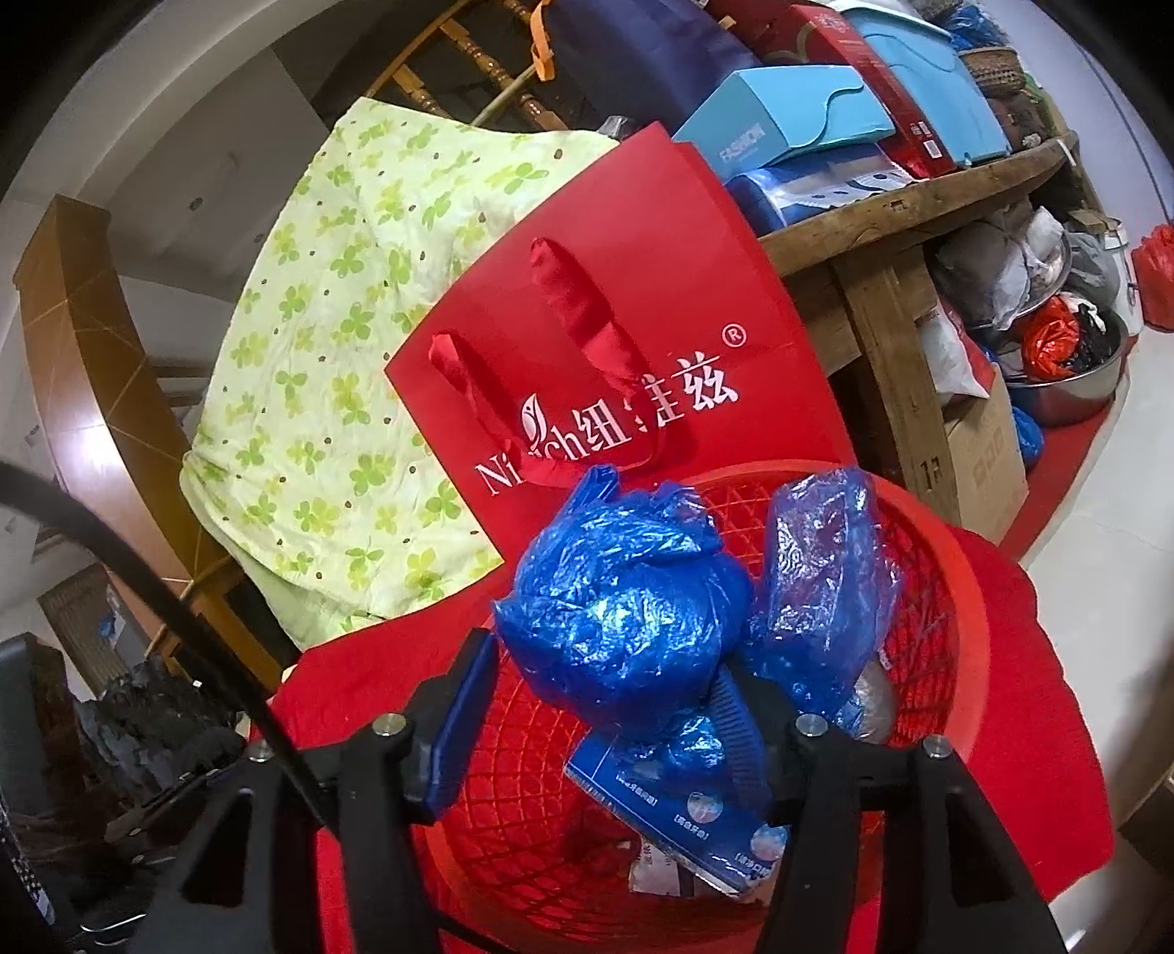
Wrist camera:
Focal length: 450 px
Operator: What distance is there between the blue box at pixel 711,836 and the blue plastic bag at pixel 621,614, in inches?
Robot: Just about 3.2 in.
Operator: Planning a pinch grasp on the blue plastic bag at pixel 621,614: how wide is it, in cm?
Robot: Roughly 5.4 cm.
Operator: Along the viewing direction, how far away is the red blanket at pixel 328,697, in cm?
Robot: Approximately 68.8 cm.
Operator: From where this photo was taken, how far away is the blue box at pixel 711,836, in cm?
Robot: The depth is 10.6 cm.
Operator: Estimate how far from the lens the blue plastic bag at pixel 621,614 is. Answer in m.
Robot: Roughly 0.097 m from the viewpoint.
